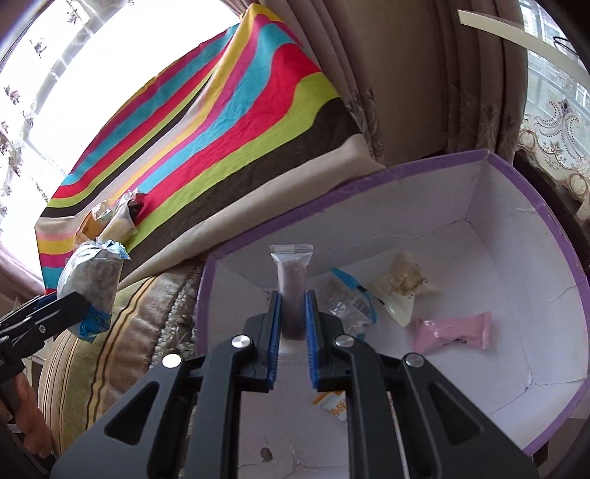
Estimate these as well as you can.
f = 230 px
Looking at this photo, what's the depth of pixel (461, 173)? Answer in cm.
I'd estimate 16.7 cm.
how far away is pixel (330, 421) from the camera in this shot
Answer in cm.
17.7 cm or so.
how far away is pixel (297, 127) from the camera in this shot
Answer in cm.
Somewhere near 20.4 cm.
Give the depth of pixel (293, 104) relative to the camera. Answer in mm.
The camera is 207 mm from pixel (293, 104).
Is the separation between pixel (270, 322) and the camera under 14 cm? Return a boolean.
true
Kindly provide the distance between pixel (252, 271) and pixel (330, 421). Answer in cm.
Roughly 18.3 cm in a straight line.
